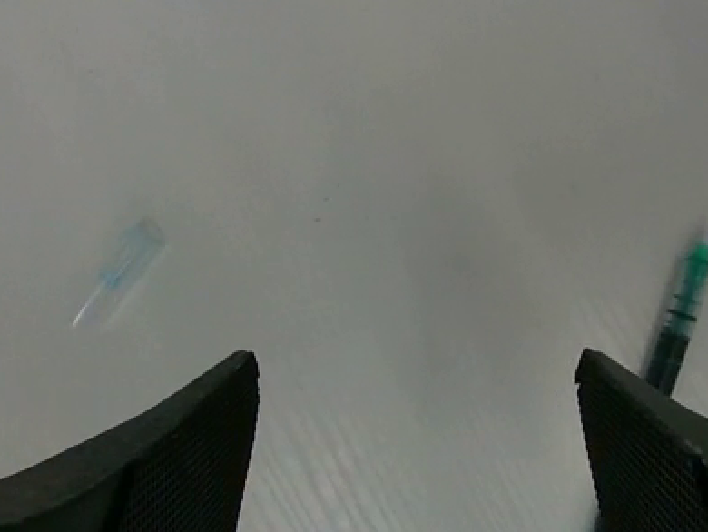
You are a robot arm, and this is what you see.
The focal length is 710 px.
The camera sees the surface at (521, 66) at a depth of 0.236 m.
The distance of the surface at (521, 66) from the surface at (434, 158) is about 0.043 m.
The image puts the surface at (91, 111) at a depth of 0.265 m.
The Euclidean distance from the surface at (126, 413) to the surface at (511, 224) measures 0.149 m.
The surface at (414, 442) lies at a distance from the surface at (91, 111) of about 0.164 m.
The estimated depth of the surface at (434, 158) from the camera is 0.240 m.
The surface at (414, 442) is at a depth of 0.238 m.
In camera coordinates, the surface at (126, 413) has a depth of 0.257 m.
